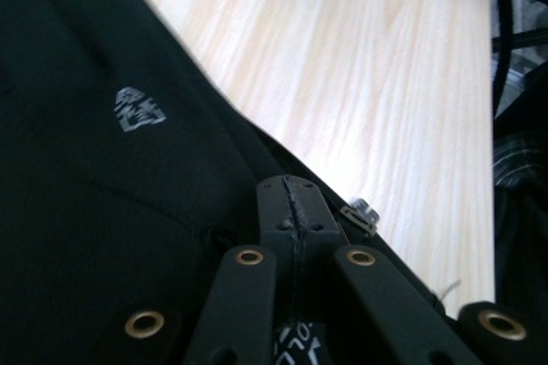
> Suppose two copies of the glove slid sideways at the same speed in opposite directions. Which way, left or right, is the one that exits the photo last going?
right
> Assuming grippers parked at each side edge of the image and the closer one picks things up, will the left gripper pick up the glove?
yes
